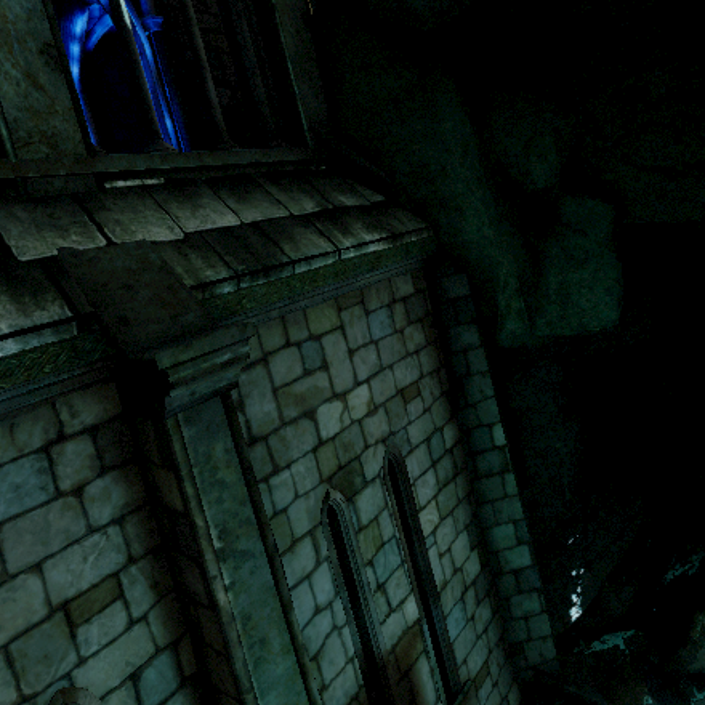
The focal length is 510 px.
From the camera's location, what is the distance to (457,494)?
262 inches

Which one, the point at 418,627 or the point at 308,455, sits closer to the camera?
the point at 308,455

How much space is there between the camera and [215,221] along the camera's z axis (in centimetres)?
442

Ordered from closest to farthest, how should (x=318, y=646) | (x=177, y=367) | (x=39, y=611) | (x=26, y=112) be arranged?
1. (x=177, y=367)
2. (x=39, y=611)
3. (x=26, y=112)
4. (x=318, y=646)

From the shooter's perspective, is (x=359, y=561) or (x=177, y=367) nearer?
(x=177, y=367)

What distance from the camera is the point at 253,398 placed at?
445 centimetres

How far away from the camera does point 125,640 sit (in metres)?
3.63

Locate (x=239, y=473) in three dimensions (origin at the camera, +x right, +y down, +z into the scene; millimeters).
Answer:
(-793, 828, 3675)

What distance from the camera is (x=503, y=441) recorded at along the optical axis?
6818 mm

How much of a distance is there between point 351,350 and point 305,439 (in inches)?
41.8

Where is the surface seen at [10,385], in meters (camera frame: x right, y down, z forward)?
(-1.98, 0.18, 2.95)

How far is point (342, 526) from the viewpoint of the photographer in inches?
205

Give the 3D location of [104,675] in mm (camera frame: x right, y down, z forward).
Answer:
(-1613, 2075, 3536)

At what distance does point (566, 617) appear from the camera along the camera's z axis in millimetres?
11215

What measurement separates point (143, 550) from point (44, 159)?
9.88 feet

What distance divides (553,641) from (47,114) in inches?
330

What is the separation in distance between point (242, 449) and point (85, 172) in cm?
257

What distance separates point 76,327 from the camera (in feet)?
10.5

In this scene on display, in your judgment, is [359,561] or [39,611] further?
[359,561]

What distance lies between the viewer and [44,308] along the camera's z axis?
3.13 metres

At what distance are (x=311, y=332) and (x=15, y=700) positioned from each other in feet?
10.7

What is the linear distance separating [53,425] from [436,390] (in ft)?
14.1

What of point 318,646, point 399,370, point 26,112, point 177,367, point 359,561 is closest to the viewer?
point 177,367
